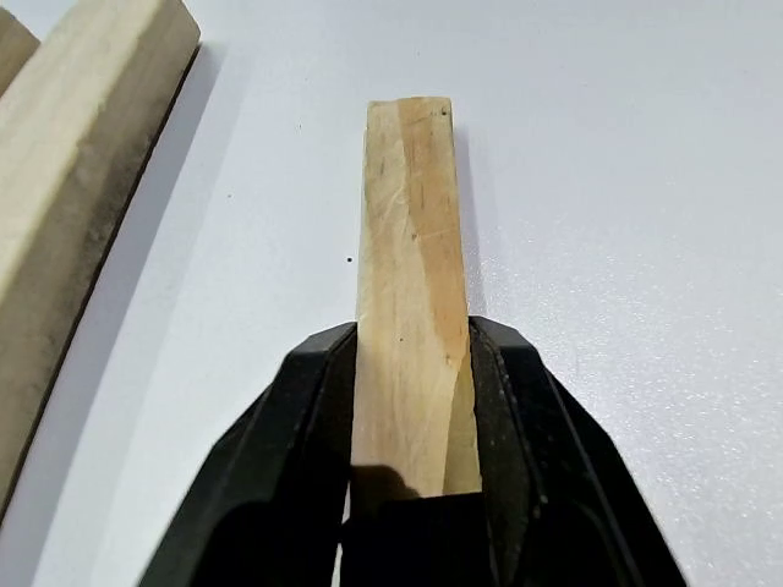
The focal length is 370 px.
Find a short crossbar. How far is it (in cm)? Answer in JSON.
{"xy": [410, 245], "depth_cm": 11.1}
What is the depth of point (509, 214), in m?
0.13
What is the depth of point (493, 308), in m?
0.12
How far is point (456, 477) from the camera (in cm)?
8.1
